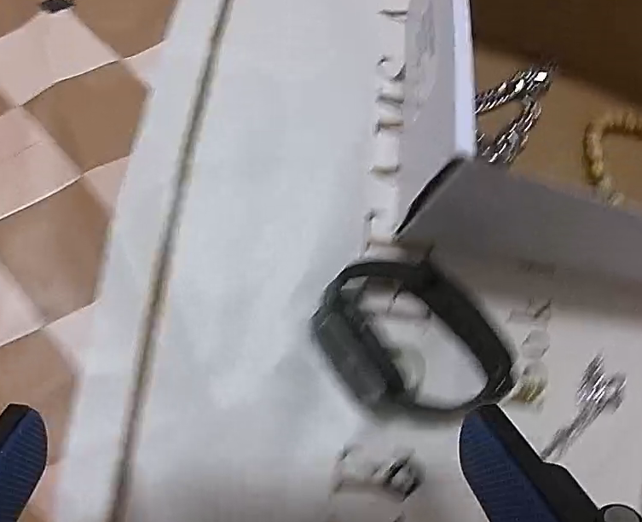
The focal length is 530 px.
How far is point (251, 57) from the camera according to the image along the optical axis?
0.220 meters

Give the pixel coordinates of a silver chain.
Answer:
(511, 104)

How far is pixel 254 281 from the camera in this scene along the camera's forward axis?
0.192 m

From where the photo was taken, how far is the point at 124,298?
0.182 m

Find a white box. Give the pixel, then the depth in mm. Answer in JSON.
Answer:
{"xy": [587, 234], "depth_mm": 172}

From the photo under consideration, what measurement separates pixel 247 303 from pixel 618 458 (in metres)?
0.178

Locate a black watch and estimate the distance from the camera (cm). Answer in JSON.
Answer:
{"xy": [407, 339], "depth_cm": 19.5}

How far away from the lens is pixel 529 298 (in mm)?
208

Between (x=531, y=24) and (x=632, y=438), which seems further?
(x=531, y=24)

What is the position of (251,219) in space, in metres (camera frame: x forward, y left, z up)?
(0.198, 0.026, 0.016)

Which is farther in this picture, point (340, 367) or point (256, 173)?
point (256, 173)

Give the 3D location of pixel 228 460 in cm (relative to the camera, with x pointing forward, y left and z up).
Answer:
(17.2, 3.1, -7.0)

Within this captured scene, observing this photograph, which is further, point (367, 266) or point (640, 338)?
point (640, 338)

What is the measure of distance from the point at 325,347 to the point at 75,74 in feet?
0.522

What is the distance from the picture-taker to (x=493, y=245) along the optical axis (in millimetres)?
198

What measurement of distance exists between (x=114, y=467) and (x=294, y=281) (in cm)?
9.5

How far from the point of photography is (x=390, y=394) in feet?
0.528

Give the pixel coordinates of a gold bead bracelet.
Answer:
[639, 155]

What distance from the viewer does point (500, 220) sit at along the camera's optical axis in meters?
0.174

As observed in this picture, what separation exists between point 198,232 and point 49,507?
0.119 metres

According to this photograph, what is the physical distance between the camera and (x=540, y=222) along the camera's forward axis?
169 mm
